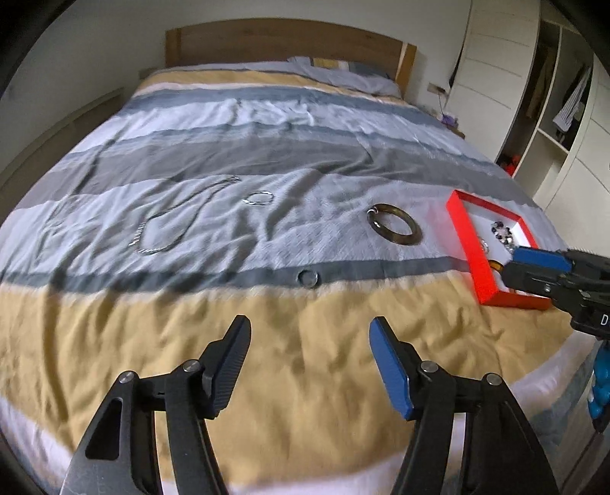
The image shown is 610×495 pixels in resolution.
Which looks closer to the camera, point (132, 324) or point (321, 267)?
point (132, 324)

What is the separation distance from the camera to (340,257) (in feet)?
0.822

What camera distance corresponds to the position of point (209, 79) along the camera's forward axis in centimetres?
89.3

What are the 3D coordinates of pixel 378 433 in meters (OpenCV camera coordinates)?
(0.049, 0.125, 0.129)

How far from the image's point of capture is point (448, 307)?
21.6 centimetres

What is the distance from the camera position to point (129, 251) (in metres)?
0.210

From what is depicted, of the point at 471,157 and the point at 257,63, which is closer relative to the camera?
the point at 471,157

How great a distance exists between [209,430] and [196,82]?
1.388 metres

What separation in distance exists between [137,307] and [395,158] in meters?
0.526

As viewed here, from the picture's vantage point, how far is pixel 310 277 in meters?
0.230

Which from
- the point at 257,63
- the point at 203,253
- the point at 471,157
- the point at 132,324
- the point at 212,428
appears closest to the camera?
the point at 212,428

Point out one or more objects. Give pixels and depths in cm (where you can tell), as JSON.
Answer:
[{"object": "dark brown bangle", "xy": [395, 229]}, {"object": "striped duvet", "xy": [267, 152], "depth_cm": 38.8}, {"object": "chain necklace", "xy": [172, 225]}, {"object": "small silver ring", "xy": [309, 278]}, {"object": "wooden headboard", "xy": [282, 42]}, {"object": "thin bracelet", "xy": [259, 198]}]

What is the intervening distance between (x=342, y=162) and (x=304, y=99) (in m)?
0.575

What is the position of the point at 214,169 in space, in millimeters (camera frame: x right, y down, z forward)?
(-152, -144, 336)

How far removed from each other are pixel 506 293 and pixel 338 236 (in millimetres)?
233

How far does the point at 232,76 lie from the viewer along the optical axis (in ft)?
3.070

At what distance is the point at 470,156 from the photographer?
637mm

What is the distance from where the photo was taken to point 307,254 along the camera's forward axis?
24.7cm
